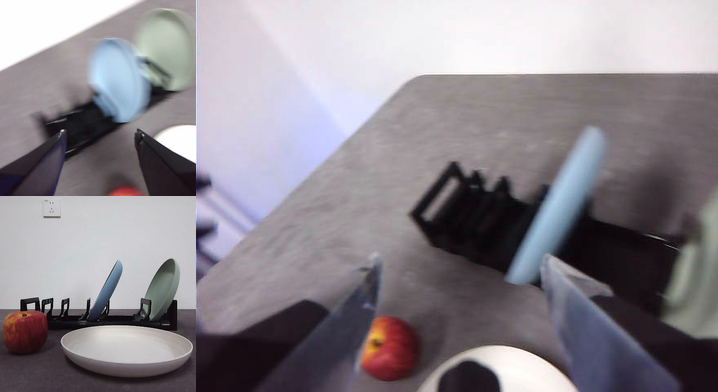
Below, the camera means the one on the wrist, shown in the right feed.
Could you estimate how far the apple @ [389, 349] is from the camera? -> 0.418 m
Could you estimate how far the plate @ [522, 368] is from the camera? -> 0.390 m
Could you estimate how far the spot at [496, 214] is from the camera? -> 0.544 m
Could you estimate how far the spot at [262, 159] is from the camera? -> 1.466 m
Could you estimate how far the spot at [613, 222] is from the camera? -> 0.491 m
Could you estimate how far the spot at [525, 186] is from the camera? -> 0.594 m
